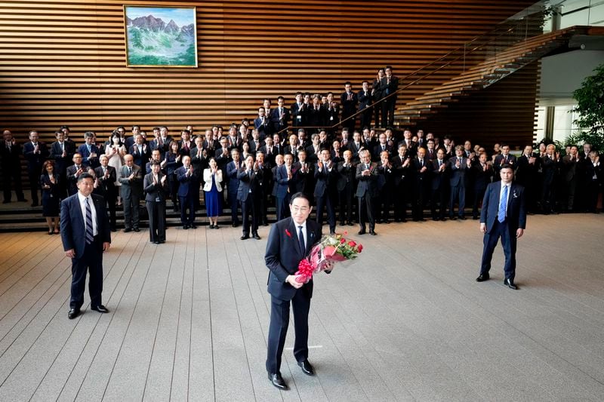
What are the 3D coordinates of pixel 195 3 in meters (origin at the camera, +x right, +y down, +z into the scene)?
(-3.01, -5.61, 13.23)

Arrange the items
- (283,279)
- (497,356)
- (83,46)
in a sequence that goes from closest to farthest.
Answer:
(283,279) < (497,356) < (83,46)

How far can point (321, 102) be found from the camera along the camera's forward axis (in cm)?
1208

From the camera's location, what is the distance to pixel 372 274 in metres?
6.68

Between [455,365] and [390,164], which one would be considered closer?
[455,365]

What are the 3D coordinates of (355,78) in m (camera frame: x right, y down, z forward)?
(1.64, -3.80, 14.41)

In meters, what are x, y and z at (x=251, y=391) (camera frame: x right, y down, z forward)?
(-0.40, 1.48, 3.64)

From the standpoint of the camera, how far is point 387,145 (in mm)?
11047

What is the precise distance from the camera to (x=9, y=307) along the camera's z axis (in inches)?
214

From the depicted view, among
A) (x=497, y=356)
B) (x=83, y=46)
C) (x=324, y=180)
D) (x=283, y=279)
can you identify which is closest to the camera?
(x=283, y=279)

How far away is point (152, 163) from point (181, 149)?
1639 mm

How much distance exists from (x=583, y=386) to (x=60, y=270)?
6.65m

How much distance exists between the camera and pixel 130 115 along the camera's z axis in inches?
528

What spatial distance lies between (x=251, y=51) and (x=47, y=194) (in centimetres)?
721

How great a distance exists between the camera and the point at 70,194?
974 cm

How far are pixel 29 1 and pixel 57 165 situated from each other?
5.30 m

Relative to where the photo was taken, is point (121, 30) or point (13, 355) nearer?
point (13, 355)

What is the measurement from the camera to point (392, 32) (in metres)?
14.4

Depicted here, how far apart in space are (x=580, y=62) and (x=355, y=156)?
11360mm

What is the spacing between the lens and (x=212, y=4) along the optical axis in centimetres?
1335

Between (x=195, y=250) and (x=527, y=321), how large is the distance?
5.36m

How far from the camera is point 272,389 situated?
12.0 ft
